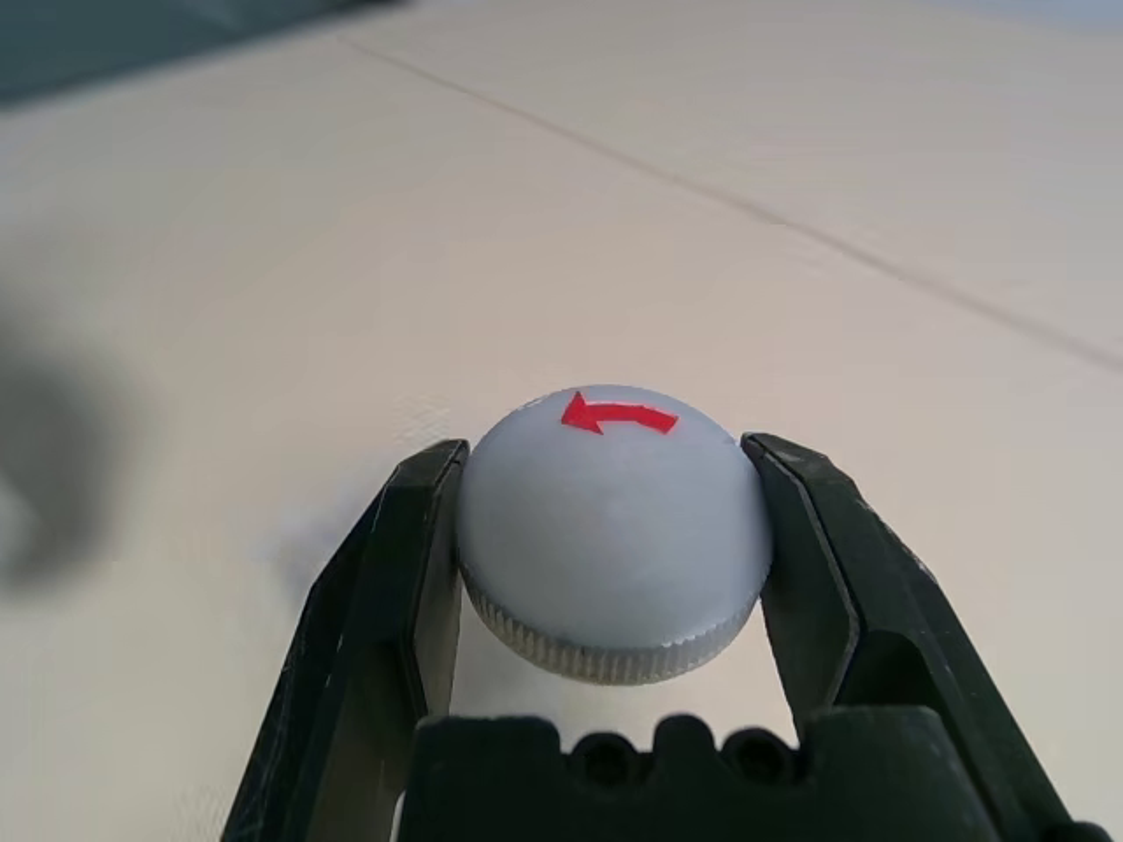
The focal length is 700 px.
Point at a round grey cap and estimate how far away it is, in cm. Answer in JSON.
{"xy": [615, 535], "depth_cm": 10.3}
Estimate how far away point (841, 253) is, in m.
0.464
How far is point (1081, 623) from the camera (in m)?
0.272
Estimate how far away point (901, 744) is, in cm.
6.0
